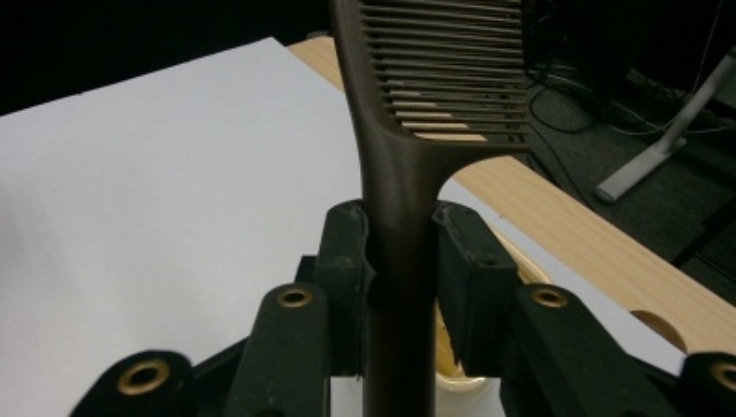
Prompt: i need the depth for the point at (516, 404)
Give it in cm. Use a full sentence.
Response: The estimated depth of the point at (516, 404) from the camera is 6.9 centimetres.

Prompt: Please compare the point at (531, 36) and the point at (382, 163) and say which is nearer to the camera. Use a full sentence.
Response: Comparing how far the point at (531, 36) and the point at (382, 163) are from the camera, the nearer is the point at (382, 163).

Prompt: What distance is there between the point at (45, 335) and the point at (269, 232)? Give it in cm. Use a full sentence.
Response: Taking depth into account, the point at (45, 335) and the point at (269, 232) are 16.7 centimetres apart.

